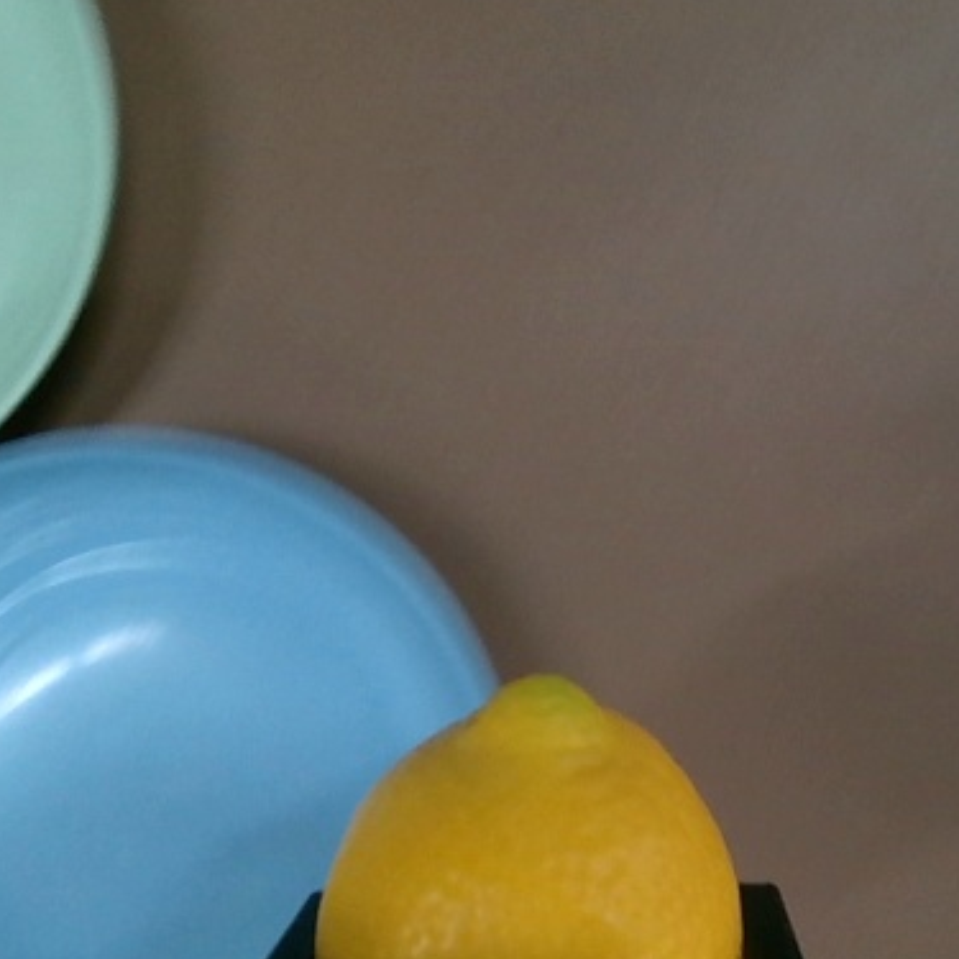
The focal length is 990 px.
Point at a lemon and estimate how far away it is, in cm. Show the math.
Pixel: (530, 924)
Edges: (318, 927), (740, 927)
Apparent span = 740 − 318 = 422 px
Real span ≈ 5.6 cm
Distance from the camera = focal length × real span ÷ apparent span = 990 × 5.6 ÷ 422 = 13.1 cm
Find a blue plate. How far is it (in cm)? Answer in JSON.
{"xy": [103, 681], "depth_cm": 27.4}
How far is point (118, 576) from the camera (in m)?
0.273
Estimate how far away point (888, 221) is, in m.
0.281
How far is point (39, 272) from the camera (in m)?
0.261
